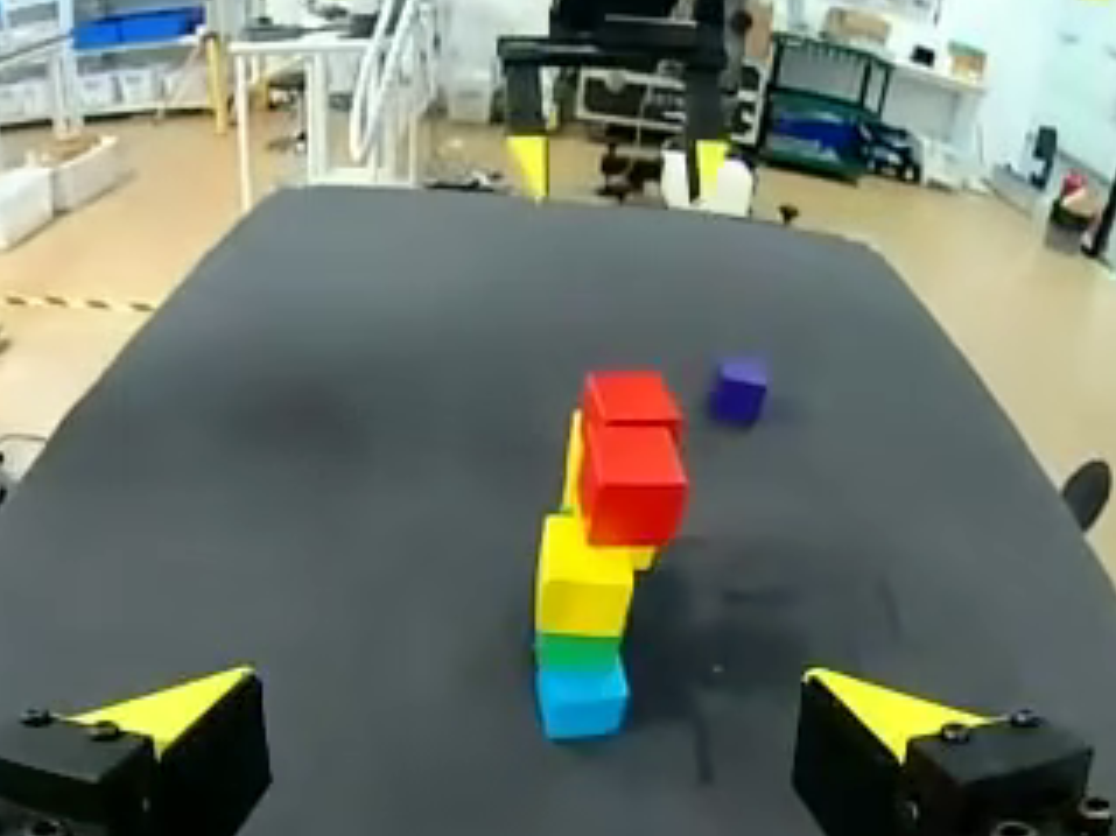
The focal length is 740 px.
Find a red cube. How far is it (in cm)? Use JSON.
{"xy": [631, 466], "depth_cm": 24.1}
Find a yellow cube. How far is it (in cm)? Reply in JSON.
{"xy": [585, 585], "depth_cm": 24.3}
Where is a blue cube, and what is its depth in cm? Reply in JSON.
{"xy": [585, 701], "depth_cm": 26.8}
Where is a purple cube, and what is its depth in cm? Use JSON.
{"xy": [739, 379], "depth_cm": 46.0}
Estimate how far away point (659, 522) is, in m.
0.25
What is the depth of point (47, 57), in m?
2.89
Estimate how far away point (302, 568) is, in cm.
33.9
